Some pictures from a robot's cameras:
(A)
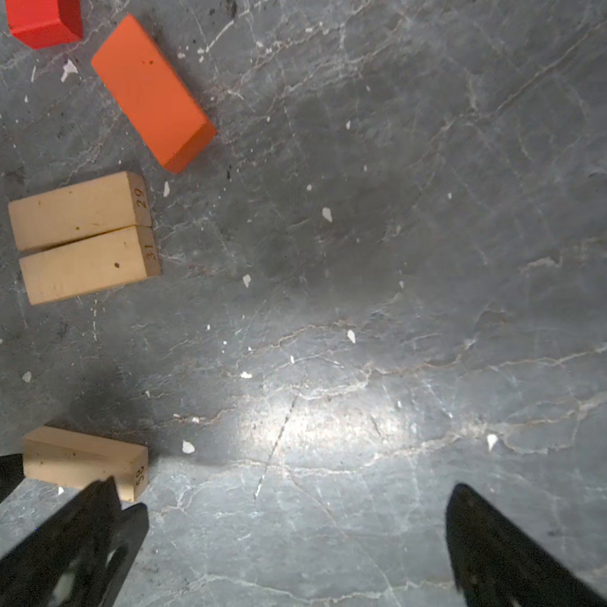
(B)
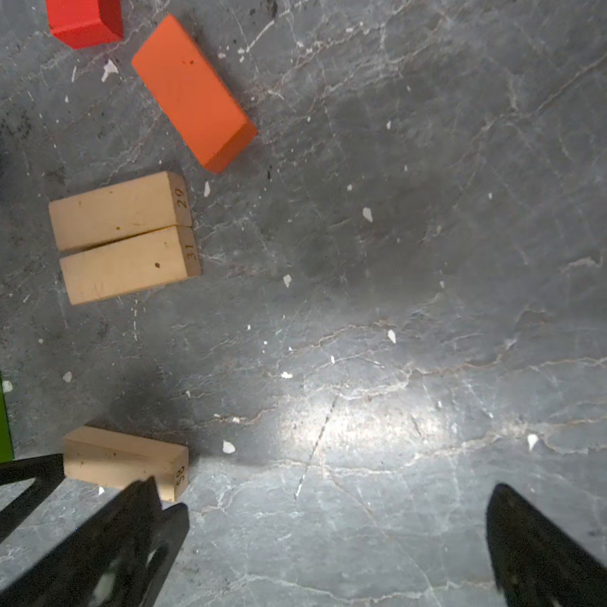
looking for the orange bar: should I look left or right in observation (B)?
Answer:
Left.
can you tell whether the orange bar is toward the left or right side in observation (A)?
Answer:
Left.
